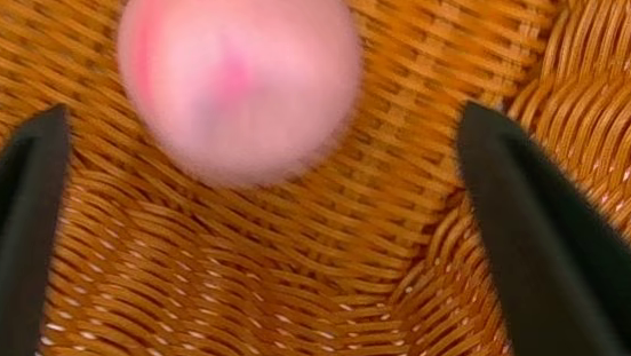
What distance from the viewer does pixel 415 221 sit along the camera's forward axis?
252 millimetres

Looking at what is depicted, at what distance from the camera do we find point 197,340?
0.654ft

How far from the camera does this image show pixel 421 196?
251 millimetres

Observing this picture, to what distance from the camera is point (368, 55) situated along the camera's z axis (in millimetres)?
243

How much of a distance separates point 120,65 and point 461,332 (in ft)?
0.429

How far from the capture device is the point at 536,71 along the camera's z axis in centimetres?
24.2

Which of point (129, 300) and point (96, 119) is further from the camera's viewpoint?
point (96, 119)

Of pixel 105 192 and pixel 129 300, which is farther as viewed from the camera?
pixel 105 192

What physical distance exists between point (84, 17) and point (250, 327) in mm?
115

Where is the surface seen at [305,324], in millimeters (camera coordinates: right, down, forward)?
(-4, 45, 231)

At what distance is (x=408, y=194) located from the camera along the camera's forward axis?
9.87 inches

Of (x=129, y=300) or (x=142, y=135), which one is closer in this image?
(x=129, y=300)

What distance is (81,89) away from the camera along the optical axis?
0.782 ft

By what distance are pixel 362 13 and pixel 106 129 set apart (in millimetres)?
92

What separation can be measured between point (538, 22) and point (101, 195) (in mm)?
149

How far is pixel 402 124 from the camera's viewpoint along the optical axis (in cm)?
24.7

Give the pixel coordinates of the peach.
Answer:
(240, 58)

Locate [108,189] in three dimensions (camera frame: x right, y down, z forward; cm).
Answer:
(-7.0, 0.4, 24.1)
